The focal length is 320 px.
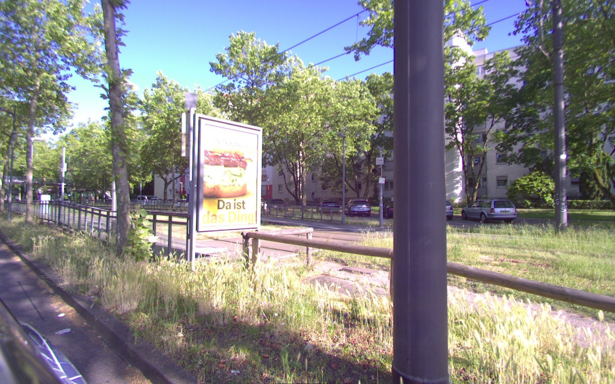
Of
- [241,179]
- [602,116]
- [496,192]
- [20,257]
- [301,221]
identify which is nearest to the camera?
[241,179]

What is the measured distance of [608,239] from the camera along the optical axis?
8307 mm

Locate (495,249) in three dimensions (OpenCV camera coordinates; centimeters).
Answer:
(512, 152, 850)

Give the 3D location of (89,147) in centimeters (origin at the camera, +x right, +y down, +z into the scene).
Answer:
(-3134, -623, 4703)

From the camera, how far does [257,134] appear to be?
247 inches

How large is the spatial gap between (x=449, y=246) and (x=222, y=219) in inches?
263

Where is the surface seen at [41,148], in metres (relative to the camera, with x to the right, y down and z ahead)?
(-59.69, -9.30, 73.05)

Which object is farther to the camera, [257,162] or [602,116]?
[602,116]

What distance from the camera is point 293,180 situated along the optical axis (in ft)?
169

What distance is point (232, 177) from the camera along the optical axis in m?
5.83

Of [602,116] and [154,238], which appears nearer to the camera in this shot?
[154,238]

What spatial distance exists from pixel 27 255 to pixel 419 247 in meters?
9.70

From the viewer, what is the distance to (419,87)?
6.39 ft

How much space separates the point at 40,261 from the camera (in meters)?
6.67

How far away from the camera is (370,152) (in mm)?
37345

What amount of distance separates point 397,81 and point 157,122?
99.3 ft

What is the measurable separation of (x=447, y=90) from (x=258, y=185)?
4625 millimetres

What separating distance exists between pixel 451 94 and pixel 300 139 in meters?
31.5

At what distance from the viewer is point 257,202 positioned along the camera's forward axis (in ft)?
20.2

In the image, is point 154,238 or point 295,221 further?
point 295,221

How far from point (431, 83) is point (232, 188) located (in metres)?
4.41

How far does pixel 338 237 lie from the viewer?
37.8 ft

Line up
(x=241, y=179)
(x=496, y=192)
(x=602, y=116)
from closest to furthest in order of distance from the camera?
(x=241, y=179), (x=602, y=116), (x=496, y=192)
